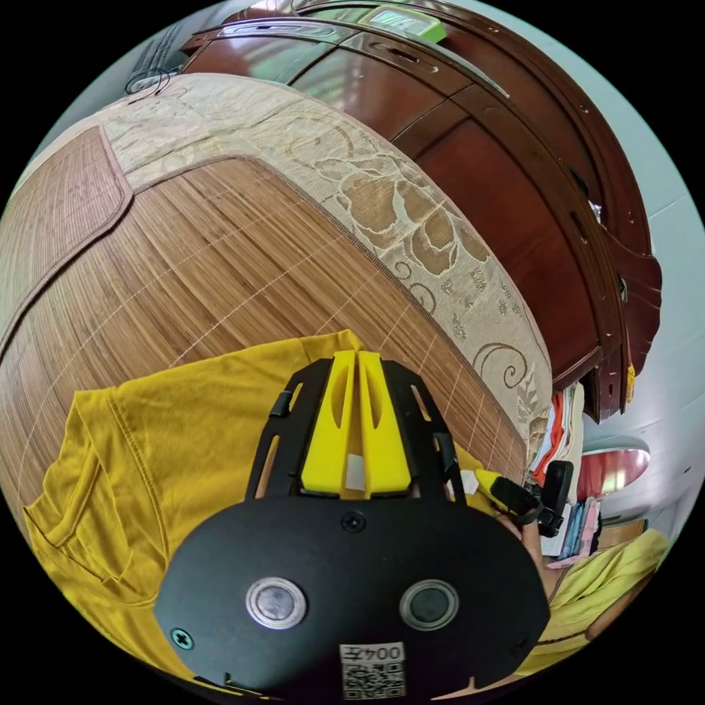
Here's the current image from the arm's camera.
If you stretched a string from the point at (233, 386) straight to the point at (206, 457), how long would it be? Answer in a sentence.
The point at (233, 386) and the point at (206, 457) are 6.5 centimetres apart.
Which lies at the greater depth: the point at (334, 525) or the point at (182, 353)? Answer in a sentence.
Comparing the point at (182, 353) and the point at (334, 525), the more distant object is the point at (182, 353).
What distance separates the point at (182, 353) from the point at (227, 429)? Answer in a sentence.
Measured point to point, the point at (182, 353) and the point at (227, 429) are 8.3 centimetres apart.
